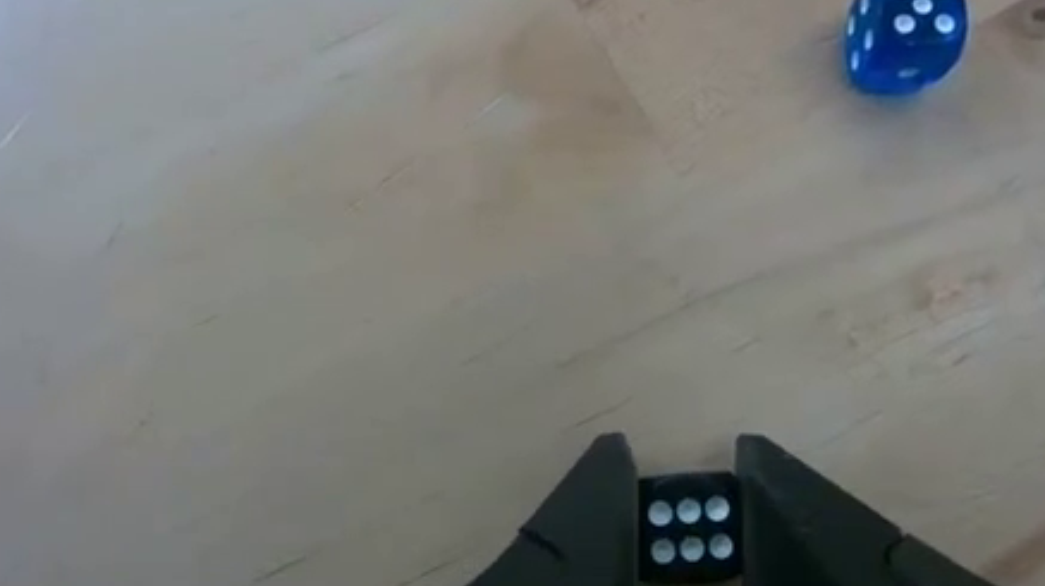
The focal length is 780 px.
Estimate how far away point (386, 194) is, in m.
0.116
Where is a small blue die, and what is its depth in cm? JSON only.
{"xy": [907, 15], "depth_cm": 11.0}
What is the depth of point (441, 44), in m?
0.120
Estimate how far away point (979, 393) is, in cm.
11.6
